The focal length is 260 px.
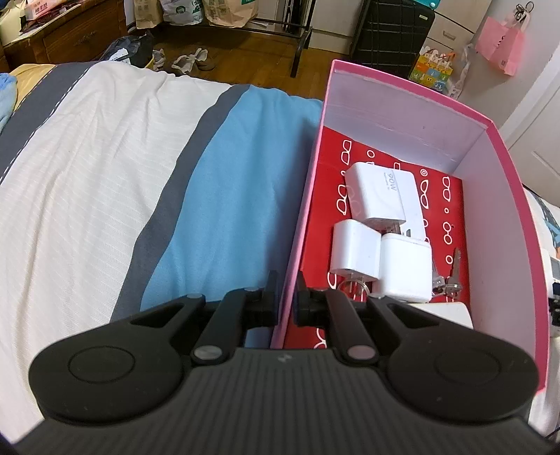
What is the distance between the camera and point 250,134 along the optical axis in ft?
0.990

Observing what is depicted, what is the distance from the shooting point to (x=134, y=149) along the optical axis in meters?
0.266

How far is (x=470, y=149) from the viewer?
0.877 feet

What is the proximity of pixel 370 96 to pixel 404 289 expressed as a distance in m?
0.197

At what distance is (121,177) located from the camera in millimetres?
246

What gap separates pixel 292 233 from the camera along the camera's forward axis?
0.249m

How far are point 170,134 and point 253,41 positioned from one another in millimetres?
1342

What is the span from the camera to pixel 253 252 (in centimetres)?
23.4

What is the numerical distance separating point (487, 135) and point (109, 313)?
1.440ft

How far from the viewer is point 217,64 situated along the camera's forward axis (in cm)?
110.1

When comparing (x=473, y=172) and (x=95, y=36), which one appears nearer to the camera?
(x=473, y=172)

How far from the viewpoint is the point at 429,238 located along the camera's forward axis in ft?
0.830

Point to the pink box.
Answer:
(308,195)

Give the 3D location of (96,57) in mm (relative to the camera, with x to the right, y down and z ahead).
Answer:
(-634, -544, 585)

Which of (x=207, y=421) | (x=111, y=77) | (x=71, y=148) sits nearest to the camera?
(x=207, y=421)

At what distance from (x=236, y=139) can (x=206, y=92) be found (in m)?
0.120

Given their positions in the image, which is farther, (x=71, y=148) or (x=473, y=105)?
(x=473, y=105)

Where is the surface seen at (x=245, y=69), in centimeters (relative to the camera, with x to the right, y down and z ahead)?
(-18.4, -70.8, 110.3)
